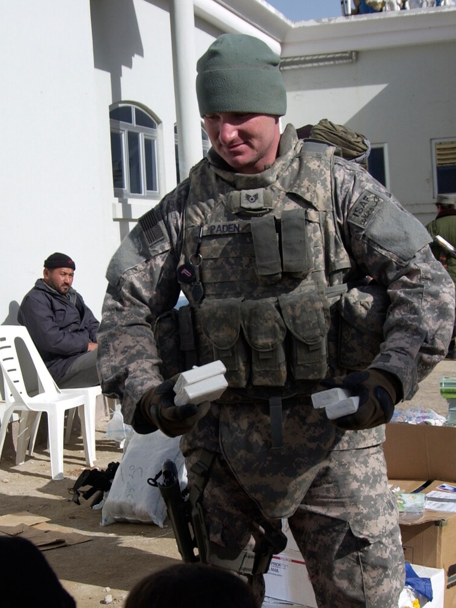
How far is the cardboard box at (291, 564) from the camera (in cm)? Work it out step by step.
Opposite edges: (284, 520), (310, 607)
Real size ≈ 32.8 cm
Apparent size = √((310 − 284)² + (607 − 520)²) = 91 px
Focal length ≈ 1000 px
Distance = focal length × real size ÷ apparent size = 1000 × 32.8 ÷ 91 = 360.4 cm
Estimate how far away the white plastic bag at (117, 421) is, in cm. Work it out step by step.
Opposite edges: (120, 404), (106, 438)
Real size ≈ 27.7 cm
Apparent size = √((120 − 106)² + (438 − 404)²) = 37 px
Distance = focal length × real size ÷ apparent size = 1000 × 27.7 ÷ 37 = 748.6 cm
